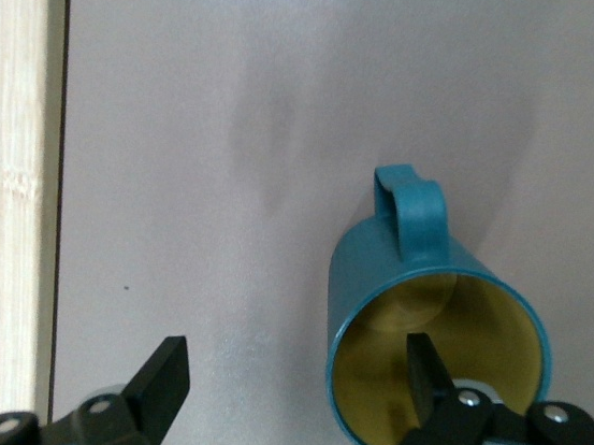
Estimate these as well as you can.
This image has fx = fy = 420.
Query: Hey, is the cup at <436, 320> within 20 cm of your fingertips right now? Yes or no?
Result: yes
